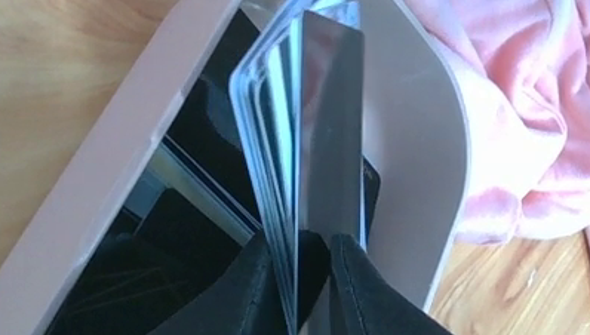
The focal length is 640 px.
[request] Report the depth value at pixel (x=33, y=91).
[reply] 157 millimetres
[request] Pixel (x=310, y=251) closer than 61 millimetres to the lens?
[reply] no
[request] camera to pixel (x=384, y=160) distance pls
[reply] 223 millimetres
